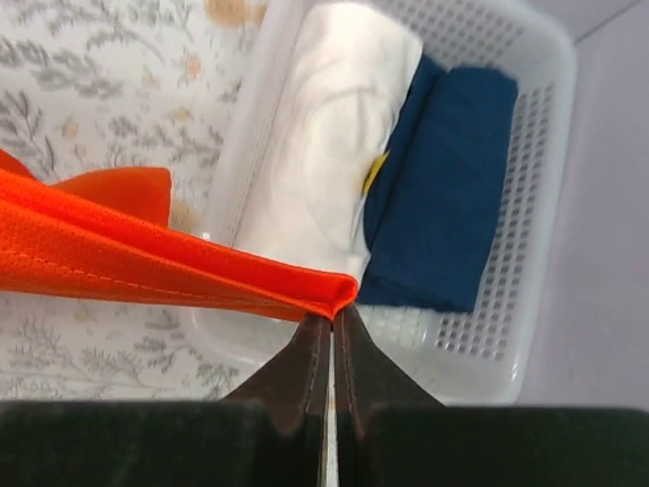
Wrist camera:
nearest to cam (the spot at pixel (637, 352)|the spot at pixel (578, 272)) = the spot at pixel (637, 352)
distance from camera to the spot at pixel (564, 225) = 42 cm
the white basket at (502, 294) depth (from camera) = 43 cm
estimated 3D distance, the white basket at (502, 294) to the spot at pixel (578, 272) = 7 cm
range the spot at pixel (331, 133) to the spot at pixel (458, 355) = 22 cm
depth at the spot at pixel (112, 315) = 42 cm
the spot at pixel (433, 351) camera depth = 47 cm
